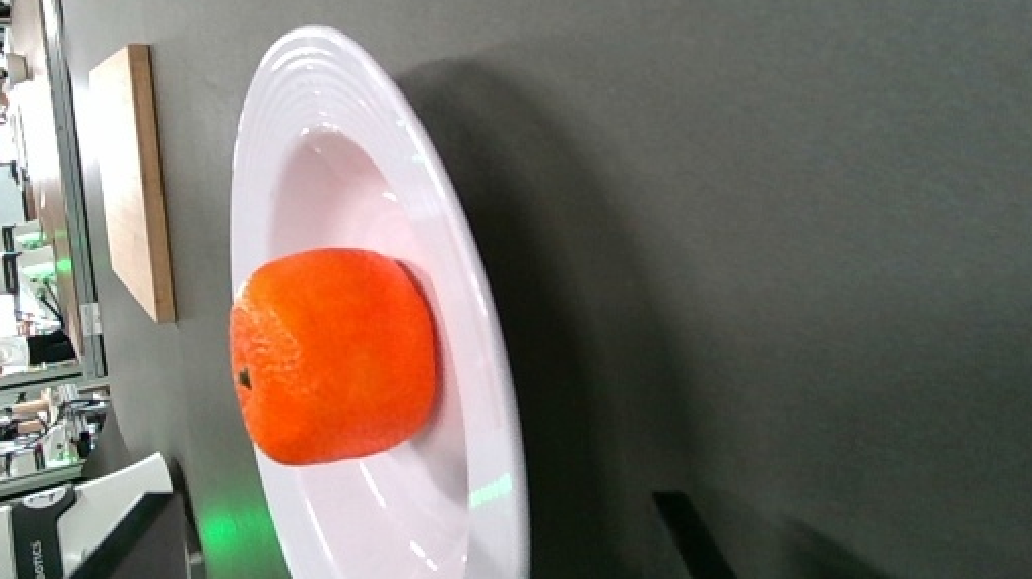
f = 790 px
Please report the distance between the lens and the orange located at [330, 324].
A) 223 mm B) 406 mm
A

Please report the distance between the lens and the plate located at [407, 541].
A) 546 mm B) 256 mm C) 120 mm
B

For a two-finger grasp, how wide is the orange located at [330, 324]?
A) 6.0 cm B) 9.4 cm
A

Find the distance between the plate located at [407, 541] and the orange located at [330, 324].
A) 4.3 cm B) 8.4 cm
B

